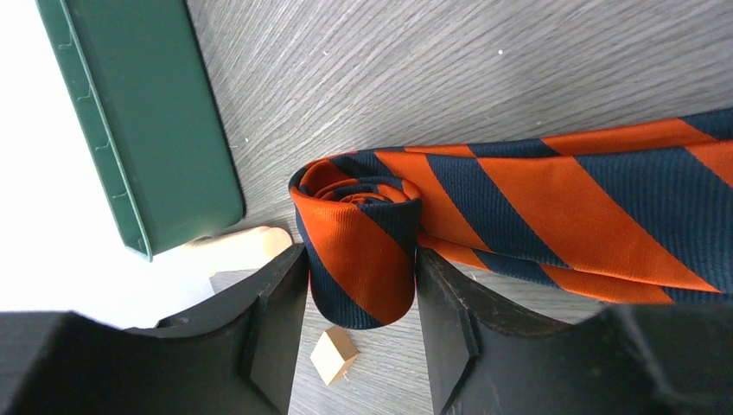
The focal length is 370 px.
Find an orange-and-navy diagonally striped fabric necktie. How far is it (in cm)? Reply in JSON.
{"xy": [583, 212], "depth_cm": 10.6}
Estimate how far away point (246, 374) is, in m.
0.074
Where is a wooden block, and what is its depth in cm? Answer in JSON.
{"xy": [334, 354], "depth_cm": 25.0}
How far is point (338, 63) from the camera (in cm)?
18.1
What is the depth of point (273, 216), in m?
0.293
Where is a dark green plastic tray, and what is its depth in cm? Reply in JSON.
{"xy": [123, 42], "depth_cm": 26.7}
